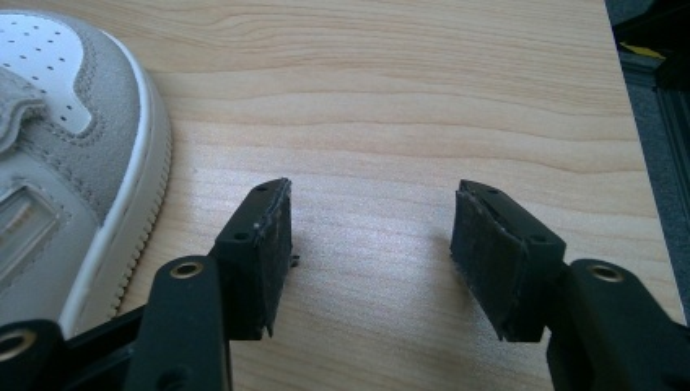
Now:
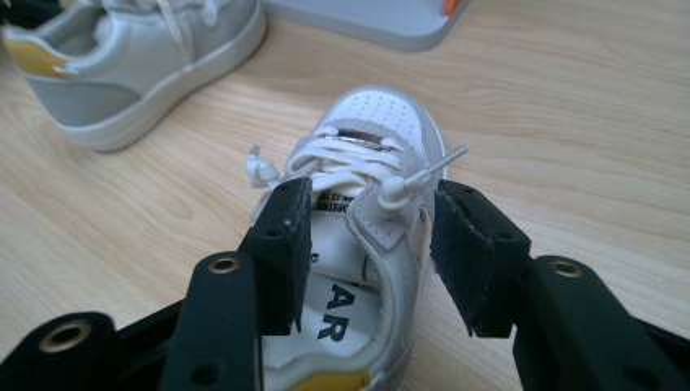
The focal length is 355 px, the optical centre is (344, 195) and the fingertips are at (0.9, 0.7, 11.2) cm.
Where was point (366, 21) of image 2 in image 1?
out of view
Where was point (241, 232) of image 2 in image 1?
out of view
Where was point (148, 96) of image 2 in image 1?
out of view
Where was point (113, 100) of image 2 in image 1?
out of view
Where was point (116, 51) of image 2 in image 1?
out of view
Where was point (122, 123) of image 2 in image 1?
out of view
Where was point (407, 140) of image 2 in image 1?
[33, 79]
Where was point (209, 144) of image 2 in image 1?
out of view
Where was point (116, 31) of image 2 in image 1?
out of view
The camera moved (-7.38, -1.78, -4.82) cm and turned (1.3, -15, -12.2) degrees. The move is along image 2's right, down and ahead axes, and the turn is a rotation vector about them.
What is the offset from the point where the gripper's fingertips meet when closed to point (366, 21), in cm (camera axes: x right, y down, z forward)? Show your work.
Match in image 1: out of view, so can't triangulate
Depth ≈ 25.4 cm
Right of the camera = (x − centre x) × depth ÷ focal length = (366 − 344) × 25.4 ÷ 355 = 1.6 cm
Down from the camera = (y − centre y) × depth ÷ focal length = (21 − 195) × 25.4 ÷ 355 = -12.4 cm
From the fingertips = (right, down, depth) − fingertips = (1.6, -12.4, 25.4) − (0.9, 0.7, 11.2) = (0.7, -13.1, 14.2) cm
Between the fingers? no
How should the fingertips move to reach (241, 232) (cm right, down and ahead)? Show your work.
Match in image 1: out of view, so can't triangulate
Depth ≈ 18.6 cm
Right of the camera = (x − centre x) × depth ÷ focal length = (241 − 344) × 18.6 ÷ 355 = -5.4 cm
Down from the camera = (y − centre y) × depth ÷ focal length = (232 − 195) × 18.6 ÷ 355 = 1.9 cm
From the fingertips = (right, down, depth) − fingertips = (-5.4, 1.9, 18.6) − (0.9, 0.7, 11.2) = (-6.3, 1.2, 7.4) cm
Between the fingers? no
